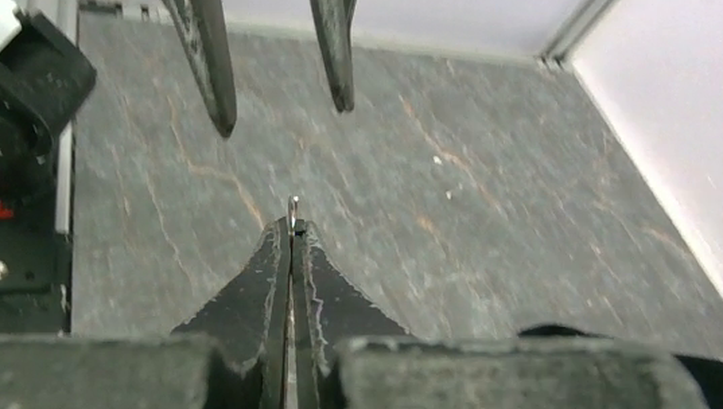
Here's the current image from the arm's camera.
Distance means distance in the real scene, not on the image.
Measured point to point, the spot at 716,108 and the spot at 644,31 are 152 millimetres apart.
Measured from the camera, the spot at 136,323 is 423 millimetres away.
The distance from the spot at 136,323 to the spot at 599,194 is 567 millimetres.
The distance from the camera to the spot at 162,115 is 542 millimetres.
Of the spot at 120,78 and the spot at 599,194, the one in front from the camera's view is the spot at 120,78.
